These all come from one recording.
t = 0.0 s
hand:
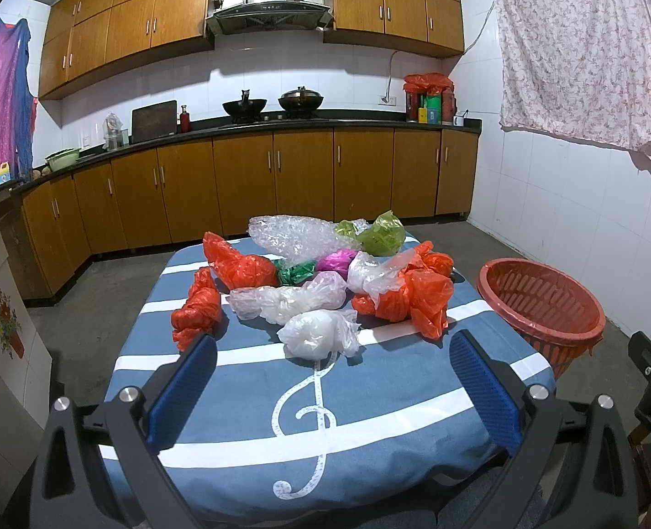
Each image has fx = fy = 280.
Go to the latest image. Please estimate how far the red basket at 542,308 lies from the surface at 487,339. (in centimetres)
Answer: approximately 34.2 centimetres
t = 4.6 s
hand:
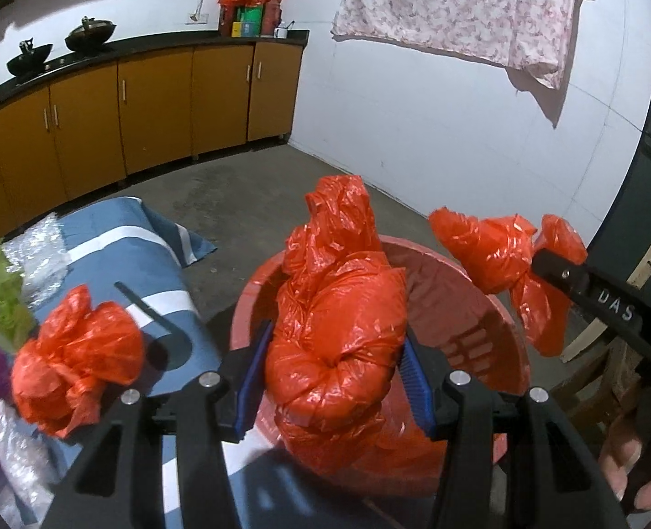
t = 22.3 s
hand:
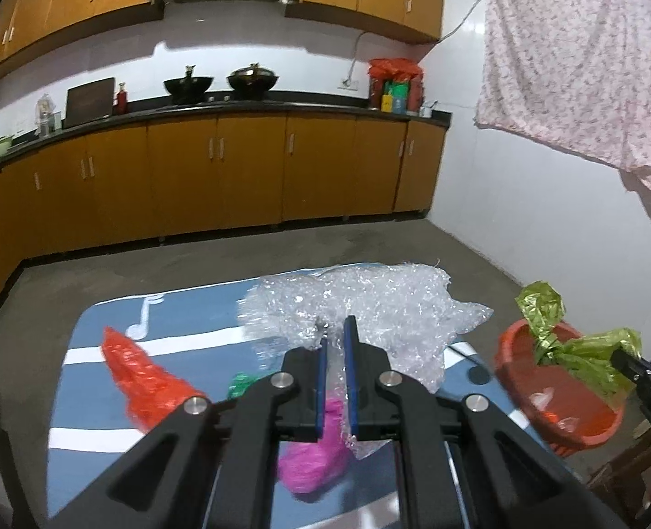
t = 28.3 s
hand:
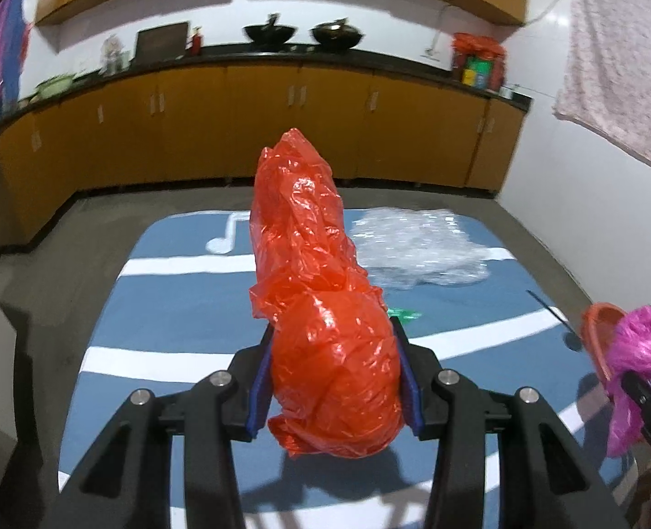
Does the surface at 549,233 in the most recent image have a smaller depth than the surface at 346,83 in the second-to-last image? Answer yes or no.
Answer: yes
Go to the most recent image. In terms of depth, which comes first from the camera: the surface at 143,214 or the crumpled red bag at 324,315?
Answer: the crumpled red bag at 324,315
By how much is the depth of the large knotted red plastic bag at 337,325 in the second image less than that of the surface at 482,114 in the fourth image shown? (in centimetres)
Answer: 130.0 centimetres
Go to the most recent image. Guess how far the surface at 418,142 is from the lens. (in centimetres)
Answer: approximately 151.9 centimetres
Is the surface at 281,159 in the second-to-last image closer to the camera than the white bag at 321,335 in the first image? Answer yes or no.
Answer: no
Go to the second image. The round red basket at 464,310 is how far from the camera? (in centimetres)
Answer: approximately 30.8 centimetres
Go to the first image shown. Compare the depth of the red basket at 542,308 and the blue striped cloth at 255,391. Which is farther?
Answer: the red basket
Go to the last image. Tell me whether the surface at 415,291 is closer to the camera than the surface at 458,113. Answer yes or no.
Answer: yes
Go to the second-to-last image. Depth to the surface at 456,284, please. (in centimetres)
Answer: approximately 141.0 centimetres
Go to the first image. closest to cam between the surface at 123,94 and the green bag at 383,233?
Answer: the green bag at 383,233
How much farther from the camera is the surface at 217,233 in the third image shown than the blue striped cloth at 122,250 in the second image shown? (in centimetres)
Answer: 140.7 centimetres
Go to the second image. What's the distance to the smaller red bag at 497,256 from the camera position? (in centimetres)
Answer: approximately 15.2 centimetres
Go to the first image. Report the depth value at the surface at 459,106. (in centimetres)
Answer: approximately 193.2 centimetres
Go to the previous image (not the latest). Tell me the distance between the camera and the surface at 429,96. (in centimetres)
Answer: approximately 182.2 centimetres
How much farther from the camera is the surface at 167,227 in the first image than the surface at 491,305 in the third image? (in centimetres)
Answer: 43.2 centimetres
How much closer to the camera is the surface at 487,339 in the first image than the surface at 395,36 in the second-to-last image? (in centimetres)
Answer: 133.3 centimetres
